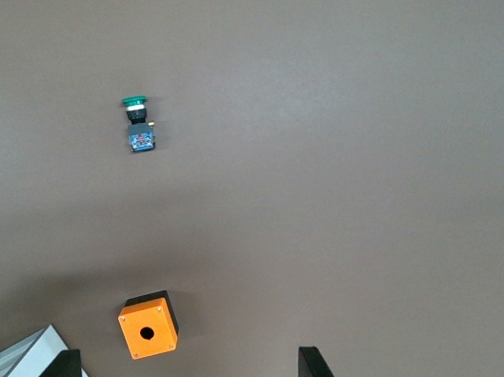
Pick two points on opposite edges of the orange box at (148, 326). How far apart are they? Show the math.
Actual size ≈ 9.7 cm
Opposite edges: (141, 296), (156, 354)
Size in the image = √((156 − 141)² + (354 − 296)²) = 60 px
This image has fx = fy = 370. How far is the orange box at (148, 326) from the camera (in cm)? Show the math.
Distance = focal length × actual size ÷ size in the image = 370 × 9.7 ÷ 60 = 59.8 cm
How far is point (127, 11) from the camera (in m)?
0.53
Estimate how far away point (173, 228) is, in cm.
60.3
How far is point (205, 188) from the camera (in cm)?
58.9
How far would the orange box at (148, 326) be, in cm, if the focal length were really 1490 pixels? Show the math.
Distance = focal length × actual size ÷ size in the image = 1490 × 9.7 ÷ 60 = 240.9 cm
